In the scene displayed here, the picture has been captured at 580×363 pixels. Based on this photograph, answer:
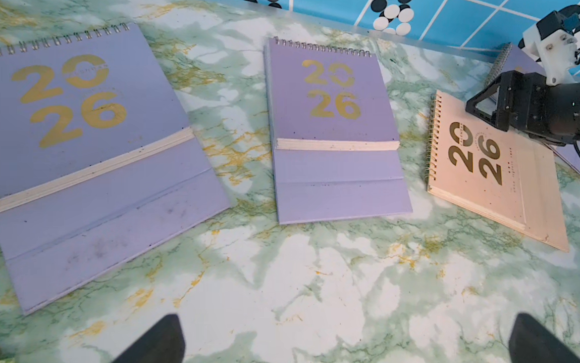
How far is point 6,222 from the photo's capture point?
298mm

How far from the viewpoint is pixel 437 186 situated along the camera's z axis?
38.9 centimetres

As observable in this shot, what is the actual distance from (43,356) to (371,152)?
0.321 metres

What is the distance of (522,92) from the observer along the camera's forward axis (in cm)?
35.6

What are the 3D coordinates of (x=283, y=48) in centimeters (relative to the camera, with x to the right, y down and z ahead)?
(-0.6, -15.4, 40.8)

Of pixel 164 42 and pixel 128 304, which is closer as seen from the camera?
pixel 128 304

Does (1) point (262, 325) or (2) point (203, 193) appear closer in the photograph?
(1) point (262, 325)

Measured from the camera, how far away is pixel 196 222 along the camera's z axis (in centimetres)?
32.4

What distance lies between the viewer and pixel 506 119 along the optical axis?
0.367 m

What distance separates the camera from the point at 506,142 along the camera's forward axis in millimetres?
454

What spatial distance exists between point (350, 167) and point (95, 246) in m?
0.241

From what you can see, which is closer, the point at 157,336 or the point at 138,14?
the point at 157,336

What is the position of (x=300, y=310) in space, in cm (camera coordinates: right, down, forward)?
(1.3, 10.5, 31.7)

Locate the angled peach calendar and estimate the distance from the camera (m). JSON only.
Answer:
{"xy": [490, 165], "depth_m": 0.428}

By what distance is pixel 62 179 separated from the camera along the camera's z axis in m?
0.310

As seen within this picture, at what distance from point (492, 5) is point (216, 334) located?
0.556 m

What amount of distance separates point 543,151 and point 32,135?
618 mm

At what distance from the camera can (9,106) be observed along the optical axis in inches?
12.63
